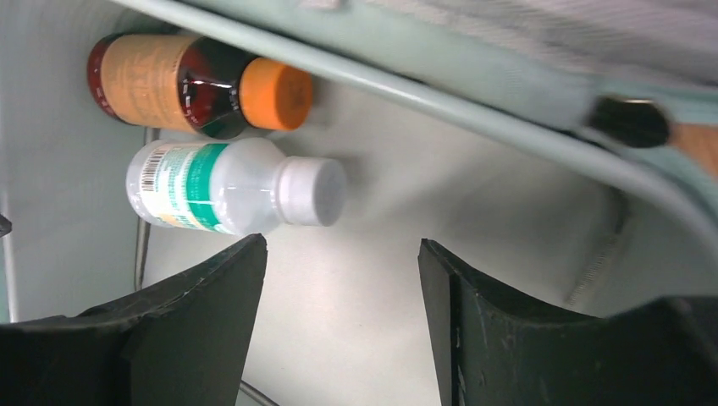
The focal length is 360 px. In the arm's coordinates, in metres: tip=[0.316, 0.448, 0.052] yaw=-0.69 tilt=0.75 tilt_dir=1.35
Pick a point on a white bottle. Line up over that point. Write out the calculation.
White bottle: at (230, 188)
Where the gripper would land: (364, 227)
Gap right in the image ≈ -0.043 m
Gap up in the image ≈ 0.023 m
Image right, in the arm's axes = (cos(yaw), sin(yaw)) = (cos(-0.69), sin(-0.69)) = (0.771, -0.637)
Image up, in the arm's axes = (-sin(yaw), cos(yaw)) = (0.637, 0.771)
Move = gap right × image right + gap up × image up = -0.043 × (0.771, -0.637) + 0.023 × (0.637, 0.771) = (-0.019, 0.045) m
Goal = tip + move = (0.316, 0.448) + (-0.019, 0.045) = (0.297, 0.493) m
Distance to move = √((-0.019)² + 0.045²) = 0.049 m
Lined up already (within 0.02 m)? 0.049 ≥ 0.02, so no
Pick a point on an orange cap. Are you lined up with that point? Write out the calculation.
Orange cap: at (275, 85)
Where the gripper would land: (364, 227)
Gap right in the image ≈ -0.022 m
Gap up in the image ≈ 0.063 m
Image right, in the arm's axes = (cos(yaw), sin(yaw)) = (cos(-0.69), sin(-0.69)) = (0.771, -0.637)
Image up, in the arm's axes = (-sin(yaw), cos(yaw)) = (0.637, 0.771)
Move = gap right × image right + gap up × image up = -0.022 × (0.771, -0.637) + 0.063 × (0.637, 0.771) = (0.023, 0.063) m
Goal = tip + move = (0.316, 0.448) + (0.023, 0.063) = (0.339, 0.511) m
Distance to move = √(0.023² + 0.063²) = 0.067 m
Lined up (within 0.02 m)? 0.067 ≥ 0.02, so no
